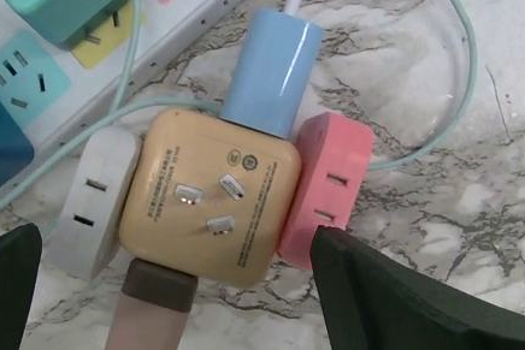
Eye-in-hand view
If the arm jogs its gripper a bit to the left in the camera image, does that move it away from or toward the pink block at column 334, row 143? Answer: Away from.
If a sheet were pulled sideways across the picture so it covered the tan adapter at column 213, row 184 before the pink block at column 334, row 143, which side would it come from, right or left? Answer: Left.
